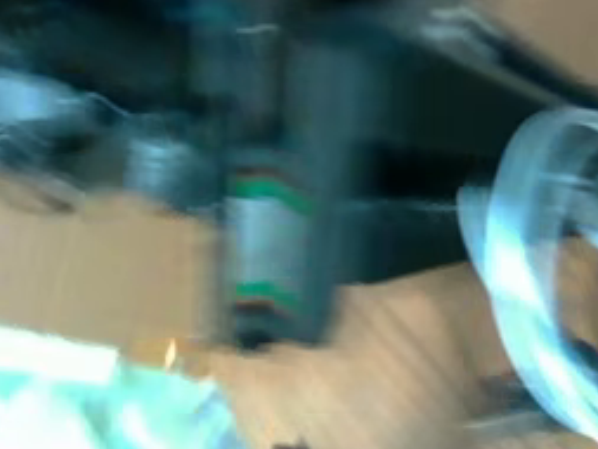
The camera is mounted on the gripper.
Along the viewing direction, how far away is the surface at column 74, row 254? Answer: 35.5 inches
camera to the surface at column 306, row 140 distance pls Answer: 5.6 inches
How far off is the surface at column 221, row 145 from the surface at column 407, row 426? Answer: 13.4 inches
